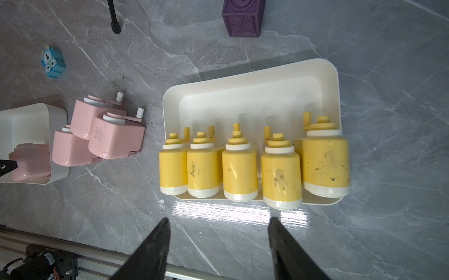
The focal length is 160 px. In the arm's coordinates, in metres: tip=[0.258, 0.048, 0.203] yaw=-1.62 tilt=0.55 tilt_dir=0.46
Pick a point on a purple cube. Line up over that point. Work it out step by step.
Purple cube: pixel (242, 14)
Where the gripper would land: (245, 180)
Error right in the picture ≈ -0.009 m
Error up in the picture ≈ 0.220 m
Picture right, in the arm's axes = (cos(yaw), sin(yaw)) = (cos(-1.62), sin(-1.62)) = (-0.049, -0.999)
Picture up, in the arm's axes = (-sin(yaw), cos(yaw)) = (0.999, -0.049)
Move = error right × picture right + error up × picture up = -0.009 × (-0.049, -0.999) + 0.220 × (0.999, -0.049) = (0.220, -0.002) m
Target = tip + move = (0.258, 0.048) + (0.220, -0.002) = (0.478, 0.046) m
Distance to move = √(0.220² + (-0.002)²) = 0.220 m
Lined up to begin with (within 0.02 m)? 0.220 ≥ 0.02, so no
